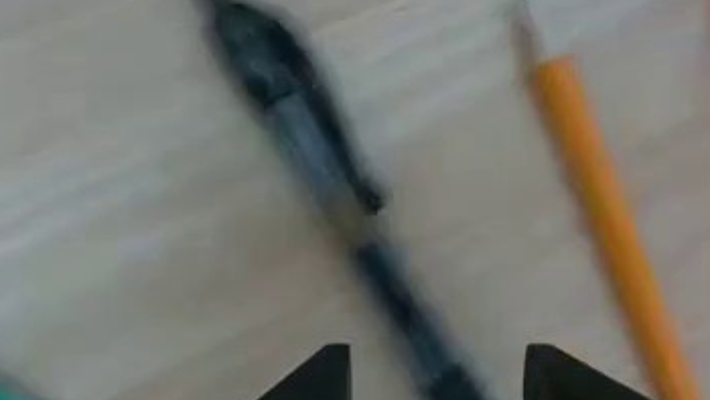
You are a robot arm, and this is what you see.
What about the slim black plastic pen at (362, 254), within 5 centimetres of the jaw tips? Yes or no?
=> Yes.
